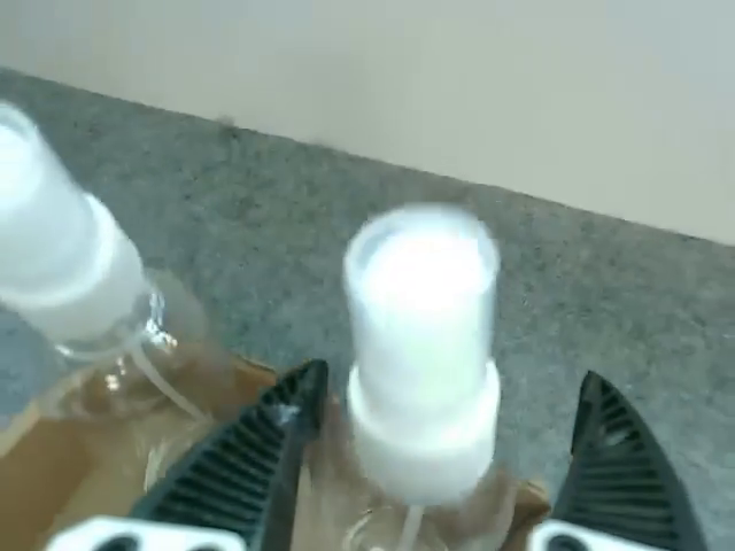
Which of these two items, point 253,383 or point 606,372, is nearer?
point 253,383

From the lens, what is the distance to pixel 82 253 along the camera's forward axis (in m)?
0.082

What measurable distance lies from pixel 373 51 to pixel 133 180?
14.5 cm

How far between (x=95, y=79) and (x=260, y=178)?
0.139 m

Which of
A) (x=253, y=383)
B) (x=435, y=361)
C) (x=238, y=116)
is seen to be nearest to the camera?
(x=435, y=361)

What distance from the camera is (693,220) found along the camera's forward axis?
0.859 ft

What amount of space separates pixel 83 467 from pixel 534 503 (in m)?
0.147

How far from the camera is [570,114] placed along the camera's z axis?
0.798ft

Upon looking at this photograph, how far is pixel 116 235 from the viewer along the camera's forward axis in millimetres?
92

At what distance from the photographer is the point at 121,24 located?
292 mm

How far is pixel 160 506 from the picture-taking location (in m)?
0.073

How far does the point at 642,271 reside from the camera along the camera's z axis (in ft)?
0.823

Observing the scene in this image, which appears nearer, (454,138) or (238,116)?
(454,138)

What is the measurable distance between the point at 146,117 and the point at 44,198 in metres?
0.279

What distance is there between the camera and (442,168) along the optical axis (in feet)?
0.949

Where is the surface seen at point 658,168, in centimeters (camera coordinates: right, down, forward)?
(13.3, -5.2, 24.8)

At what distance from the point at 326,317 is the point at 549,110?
143mm

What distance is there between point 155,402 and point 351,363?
10.5cm

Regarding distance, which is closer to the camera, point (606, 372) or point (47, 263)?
point (47, 263)

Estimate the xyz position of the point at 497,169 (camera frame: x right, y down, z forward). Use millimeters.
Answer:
(63, -57, 278)

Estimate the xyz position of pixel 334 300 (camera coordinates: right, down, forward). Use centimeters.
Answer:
(-2.1, 1.1, 23.5)

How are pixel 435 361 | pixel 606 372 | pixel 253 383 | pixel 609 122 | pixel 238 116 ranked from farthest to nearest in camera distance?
pixel 238 116 → pixel 609 122 → pixel 606 372 → pixel 253 383 → pixel 435 361

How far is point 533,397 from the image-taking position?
8.13 inches
